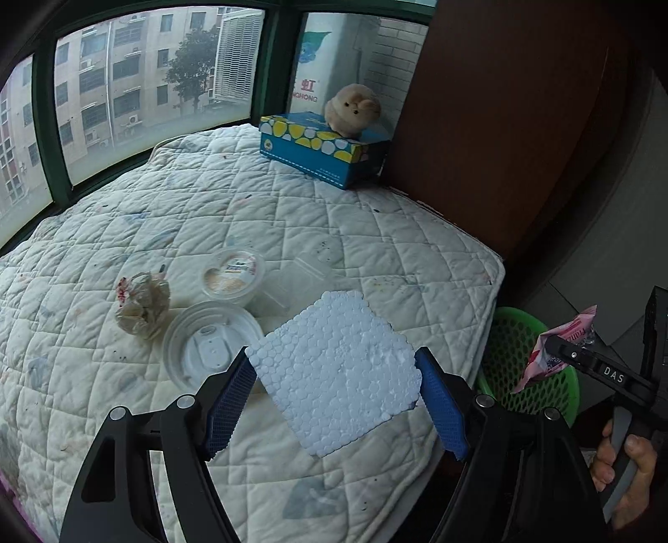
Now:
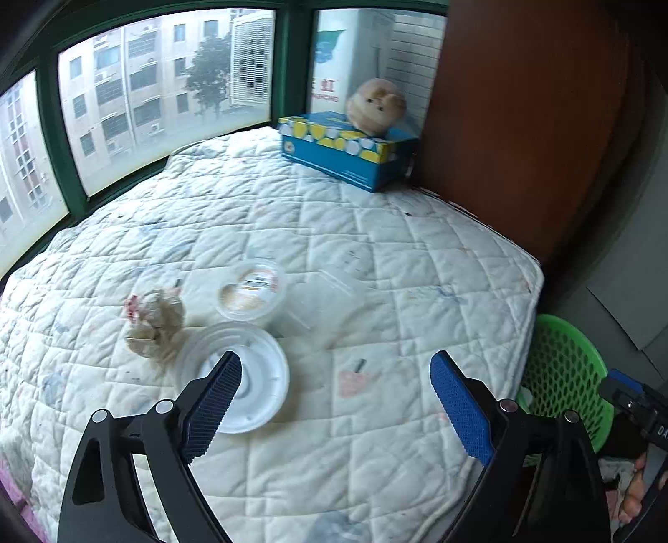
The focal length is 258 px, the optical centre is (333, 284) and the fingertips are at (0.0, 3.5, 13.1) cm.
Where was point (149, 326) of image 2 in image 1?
[138, 304]
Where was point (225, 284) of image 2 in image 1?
[208, 268]
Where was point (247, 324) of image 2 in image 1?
[229, 303]
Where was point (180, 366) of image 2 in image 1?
[166, 344]
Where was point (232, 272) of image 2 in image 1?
[214, 258]
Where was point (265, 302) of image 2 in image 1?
[245, 283]
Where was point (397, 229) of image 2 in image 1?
[366, 223]
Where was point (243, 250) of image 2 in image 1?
[223, 239]
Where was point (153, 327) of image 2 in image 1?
[142, 306]
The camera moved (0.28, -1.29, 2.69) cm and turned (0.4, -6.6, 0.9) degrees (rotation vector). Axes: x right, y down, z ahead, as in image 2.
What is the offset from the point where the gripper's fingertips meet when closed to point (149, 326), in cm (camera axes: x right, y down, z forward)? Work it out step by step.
Match in image 1: (138, 304)
Lens distortion: too large to triangulate
Depth ≈ 17.2 cm
Right of the camera ≈ -15.3 cm
Down from the camera ≈ 3.5 cm
Offset = (right, down, depth) - fingertips = (-15.3, 3.5, 17.2) - (0.0, 3.5, 13.1) = (-15.3, 0.0, 4.1) cm
Between the fingers? no
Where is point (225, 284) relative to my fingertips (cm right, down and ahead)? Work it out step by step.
Match in image 1: (208, 268)
Lens distortion: too large to triangulate
Depth ≈ 22.6 cm
Right of the camera ≈ -10.1 cm
Down from the camera ≈ 0.0 cm
Offset = (right, down, depth) - fingertips = (-10.1, 0.0, 22.6) - (0.0, 3.5, 13.1) = (-10.1, -3.5, 9.5) cm
Between the fingers? no
